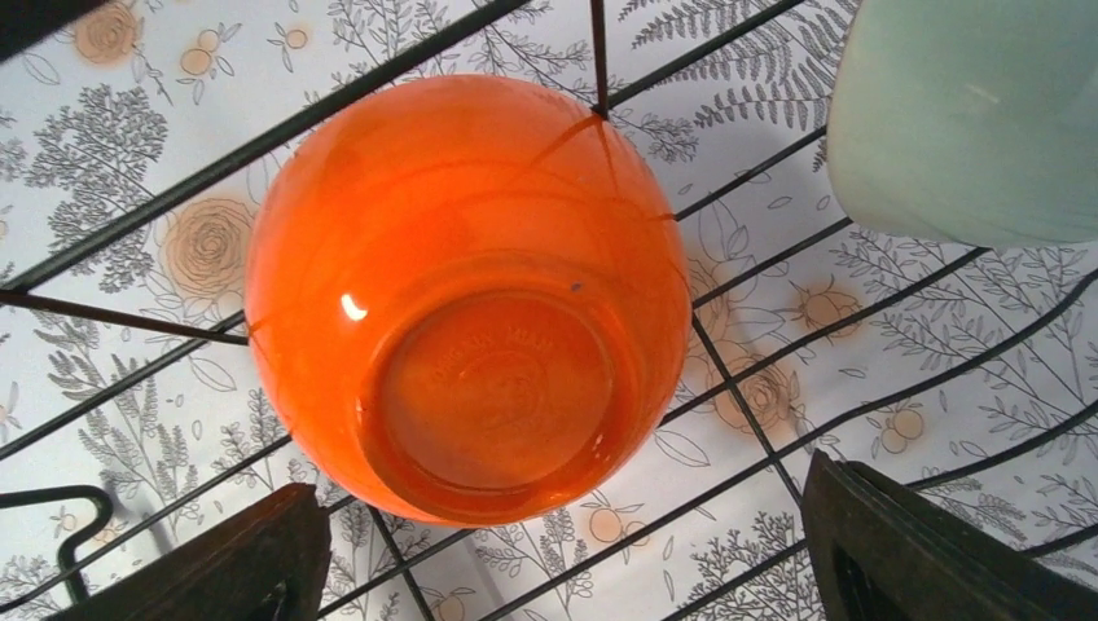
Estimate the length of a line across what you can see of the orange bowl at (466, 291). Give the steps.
Actual size ≈ 9.6 cm
Opposite edges: (264, 385), (671, 215)
Size in pixels = √((671 − 264)² + (385 − 215)²) = 441 px
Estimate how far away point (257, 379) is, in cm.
20.5
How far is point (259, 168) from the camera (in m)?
0.214
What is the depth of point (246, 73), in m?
0.219
